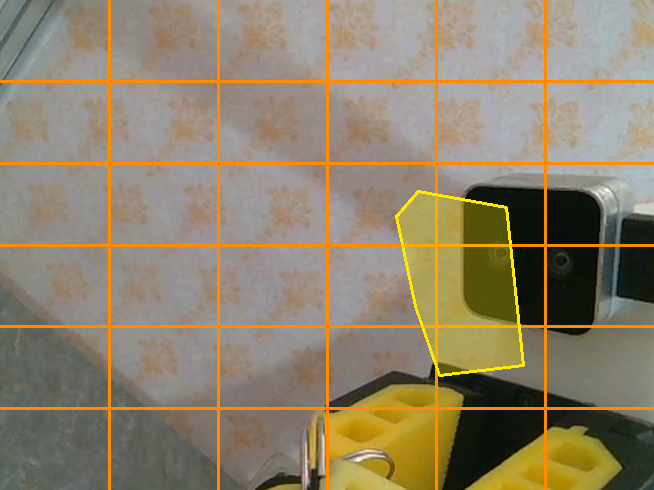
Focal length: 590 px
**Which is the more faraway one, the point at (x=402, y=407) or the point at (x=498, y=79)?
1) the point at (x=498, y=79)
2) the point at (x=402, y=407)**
1)

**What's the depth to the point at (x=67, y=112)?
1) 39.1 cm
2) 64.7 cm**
2)

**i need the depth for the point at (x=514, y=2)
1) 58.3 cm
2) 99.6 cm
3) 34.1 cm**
1)

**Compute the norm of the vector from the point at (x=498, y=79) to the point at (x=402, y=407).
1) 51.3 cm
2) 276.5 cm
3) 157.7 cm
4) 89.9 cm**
1)

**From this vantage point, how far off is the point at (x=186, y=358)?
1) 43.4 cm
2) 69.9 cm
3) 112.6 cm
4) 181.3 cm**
2)

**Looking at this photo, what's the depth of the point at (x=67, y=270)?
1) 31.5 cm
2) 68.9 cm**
2)

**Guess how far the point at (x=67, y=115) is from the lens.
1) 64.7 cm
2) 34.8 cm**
1)

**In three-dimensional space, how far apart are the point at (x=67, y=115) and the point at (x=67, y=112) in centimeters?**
0.3 cm.

